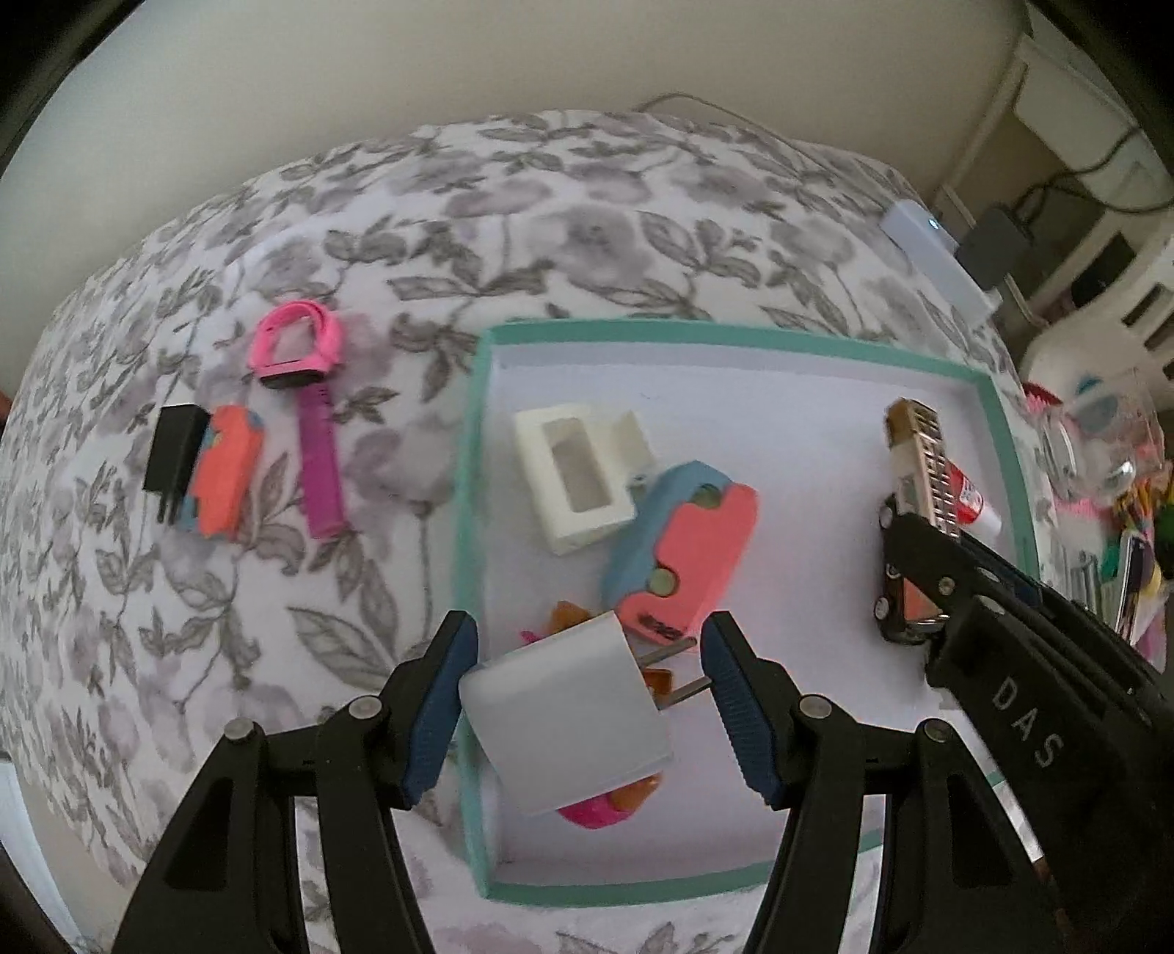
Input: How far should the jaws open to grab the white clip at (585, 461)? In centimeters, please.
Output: 4.5 centimeters.
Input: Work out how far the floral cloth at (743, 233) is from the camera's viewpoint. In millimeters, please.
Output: 242 millimeters.
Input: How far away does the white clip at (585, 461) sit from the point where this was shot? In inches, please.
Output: 6.7 inches.
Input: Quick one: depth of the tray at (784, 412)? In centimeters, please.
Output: 20.3 centimeters.
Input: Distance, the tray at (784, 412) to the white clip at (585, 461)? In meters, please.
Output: 0.108 meters.
